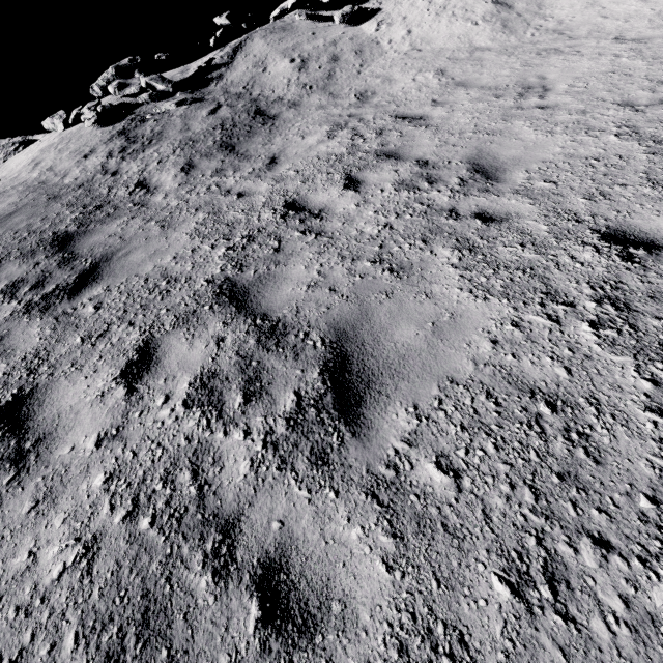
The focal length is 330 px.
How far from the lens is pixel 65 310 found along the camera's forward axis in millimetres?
3998

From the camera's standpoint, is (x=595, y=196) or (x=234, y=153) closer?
(x=595, y=196)

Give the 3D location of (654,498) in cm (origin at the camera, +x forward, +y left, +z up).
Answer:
(171, -167, -86)

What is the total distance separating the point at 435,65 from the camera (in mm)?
9406

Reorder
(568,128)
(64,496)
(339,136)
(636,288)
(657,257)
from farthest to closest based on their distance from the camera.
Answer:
(339,136) → (568,128) → (657,257) → (636,288) → (64,496)

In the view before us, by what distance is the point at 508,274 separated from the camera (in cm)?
320

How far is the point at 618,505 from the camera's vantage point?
1.71m

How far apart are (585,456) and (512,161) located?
15.0 feet

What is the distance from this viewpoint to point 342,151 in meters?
6.50

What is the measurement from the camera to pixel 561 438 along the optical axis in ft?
6.57

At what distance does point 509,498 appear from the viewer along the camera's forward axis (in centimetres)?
181

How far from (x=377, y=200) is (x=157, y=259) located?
3.24 meters

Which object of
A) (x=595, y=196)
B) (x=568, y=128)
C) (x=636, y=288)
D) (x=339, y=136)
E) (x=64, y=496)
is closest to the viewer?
(x=64, y=496)

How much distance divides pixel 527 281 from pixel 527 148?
331cm

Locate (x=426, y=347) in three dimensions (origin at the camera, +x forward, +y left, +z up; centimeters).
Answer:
(270, -77, -13)

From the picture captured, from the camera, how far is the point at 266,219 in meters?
5.08

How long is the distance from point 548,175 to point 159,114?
10909 mm

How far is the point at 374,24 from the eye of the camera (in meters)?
12.8

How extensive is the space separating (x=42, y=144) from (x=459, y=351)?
49.7 feet

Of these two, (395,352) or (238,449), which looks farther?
(395,352)

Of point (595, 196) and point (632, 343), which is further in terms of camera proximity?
point (595, 196)

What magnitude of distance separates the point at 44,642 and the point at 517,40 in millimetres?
14538

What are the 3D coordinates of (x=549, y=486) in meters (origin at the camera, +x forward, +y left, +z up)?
(1.83, -1.20, -0.85)
